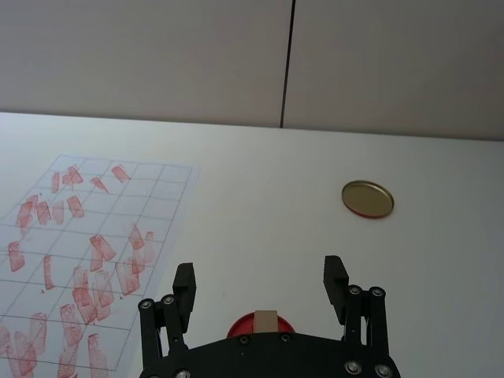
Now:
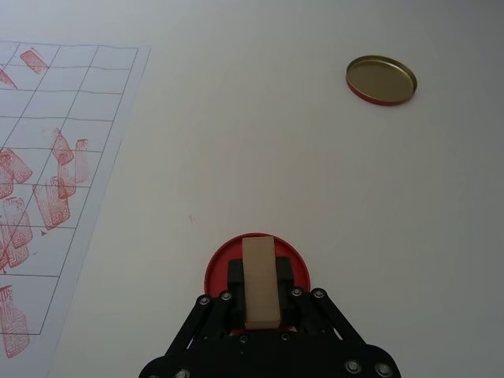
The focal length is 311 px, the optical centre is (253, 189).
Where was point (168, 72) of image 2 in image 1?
[212, 186]
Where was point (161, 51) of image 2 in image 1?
[207, 171]
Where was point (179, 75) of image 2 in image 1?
[219, 189]
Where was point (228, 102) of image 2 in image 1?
[253, 210]
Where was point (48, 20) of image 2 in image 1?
[131, 145]
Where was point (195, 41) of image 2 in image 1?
[231, 164]
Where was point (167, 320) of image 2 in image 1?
hidden
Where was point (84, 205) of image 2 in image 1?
[150, 279]
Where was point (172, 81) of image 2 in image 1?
[214, 193]
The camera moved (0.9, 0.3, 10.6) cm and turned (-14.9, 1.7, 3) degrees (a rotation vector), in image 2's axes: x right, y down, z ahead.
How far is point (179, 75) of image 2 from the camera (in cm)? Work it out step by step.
Same point in image 1: (219, 189)
Lens distortion: small
Corrected for the turn = (219, 189) rotated by (14.9, -1.7, -3) degrees = (206, 108)
Disparity in y = 108 − 75 = 33 px
Pixels from centre = 108 − 189 = -81 px
Depth = (focal length × move down − pixels from centre × move ahead) / disparity = (311 × 0.3 − (-81) × 10.6) / 33 = (93.3 − (-858.6)) / 33 = 951.9 / 33 = 28.8 cm
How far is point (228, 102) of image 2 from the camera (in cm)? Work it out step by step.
Same point in image 1: (253, 210)
Lens distortion: small
Corrected for the turn = (253, 210) rotated by (14.9, -1.7, -3) degrees = (243, 129)
Disparity in y = 129 − 102 = 27 px
Pixels from centre = 129 − 189 = -60 px
Depth = (focal length × move down − pixels from centre × move ahead) / disparity = (311 × 0.3 − (-60) × 10.6) / 27 = (93.3 − (-636)) / 27 = 729.3 / 27 = 27.0 cm
